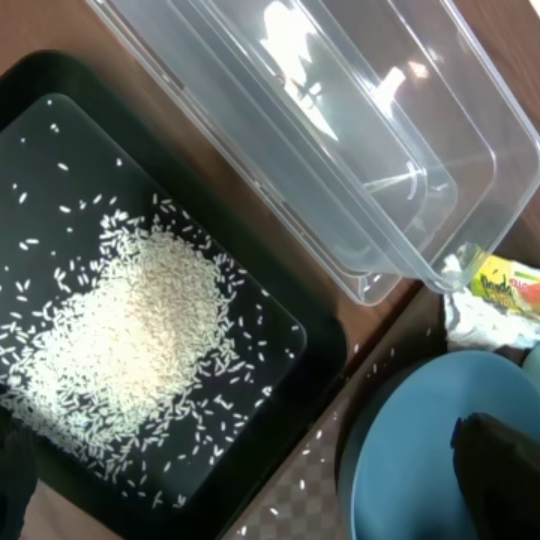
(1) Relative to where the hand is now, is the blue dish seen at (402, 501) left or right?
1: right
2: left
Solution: 1
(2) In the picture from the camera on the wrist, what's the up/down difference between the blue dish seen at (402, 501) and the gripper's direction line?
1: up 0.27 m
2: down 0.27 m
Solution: 2
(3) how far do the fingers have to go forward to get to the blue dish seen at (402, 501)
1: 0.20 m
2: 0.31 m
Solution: 1
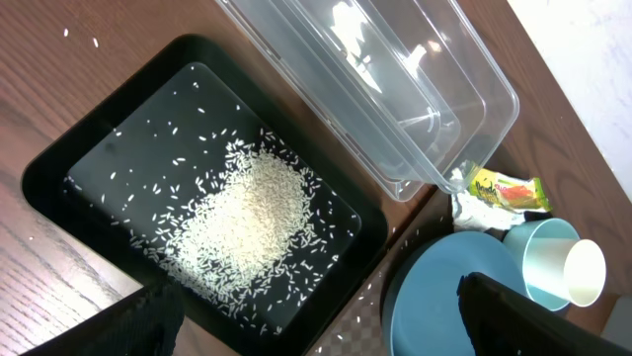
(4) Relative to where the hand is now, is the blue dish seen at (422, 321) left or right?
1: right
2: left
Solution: 1
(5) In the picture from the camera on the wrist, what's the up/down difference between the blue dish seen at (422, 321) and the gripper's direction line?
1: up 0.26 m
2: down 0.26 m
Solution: 2
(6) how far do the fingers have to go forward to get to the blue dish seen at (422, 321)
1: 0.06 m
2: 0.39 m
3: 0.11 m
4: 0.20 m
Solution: 4
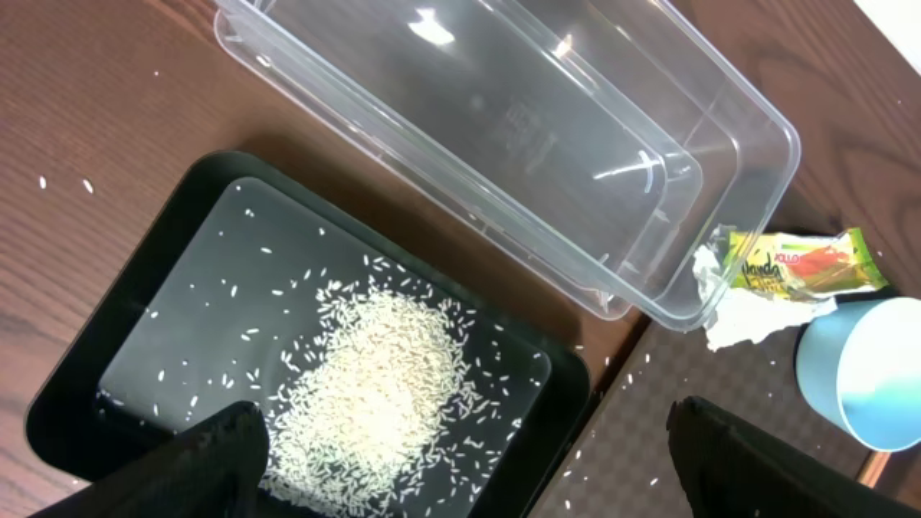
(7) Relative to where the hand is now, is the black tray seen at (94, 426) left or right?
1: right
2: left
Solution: 2
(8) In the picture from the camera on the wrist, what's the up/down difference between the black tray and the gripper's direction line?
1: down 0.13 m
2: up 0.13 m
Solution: 1
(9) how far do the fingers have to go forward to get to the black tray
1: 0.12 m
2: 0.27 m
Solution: 1
